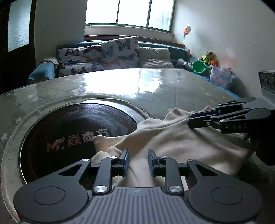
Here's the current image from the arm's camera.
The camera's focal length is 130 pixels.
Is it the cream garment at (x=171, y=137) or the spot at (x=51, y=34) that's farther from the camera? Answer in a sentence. For the cream garment at (x=171, y=137) versus the spot at (x=51, y=34), the deeper object is the spot at (x=51, y=34).
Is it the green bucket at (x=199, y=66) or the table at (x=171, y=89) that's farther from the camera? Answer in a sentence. For the green bucket at (x=199, y=66) versus the table at (x=171, y=89), the deeper object is the green bucket.
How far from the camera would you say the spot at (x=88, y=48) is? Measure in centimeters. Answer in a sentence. The depth of the spot at (x=88, y=48) is 139.8 cm.
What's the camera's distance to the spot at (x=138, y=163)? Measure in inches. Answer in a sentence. From the lens, the spot at (x=138, y=163) is about 6.3 in away.
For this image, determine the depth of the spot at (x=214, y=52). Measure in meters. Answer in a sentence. The distance between the lens and the spot at (x=214, y=52) is 1.778 m.
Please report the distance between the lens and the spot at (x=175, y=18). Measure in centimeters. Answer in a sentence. The spot at (x=175, y=18) sits 228.2 cm from the camera.
